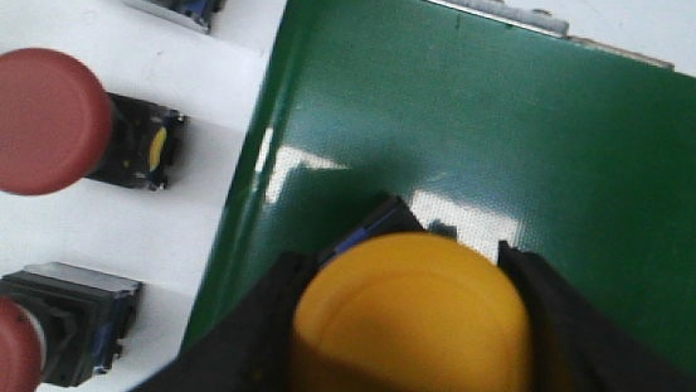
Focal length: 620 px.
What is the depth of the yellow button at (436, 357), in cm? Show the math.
Physical span ≈ 3.8 cm
Opposite edges: (291, 357), (530, 357)
Span in pixels = 530 − 291 = 239 px
Depth = focal length × physical span / span in pixels = 620 × 3.8 / 239 = 9.9 cm
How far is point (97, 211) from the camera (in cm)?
22.9
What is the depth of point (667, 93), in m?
0.175
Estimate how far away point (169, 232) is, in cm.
23.0
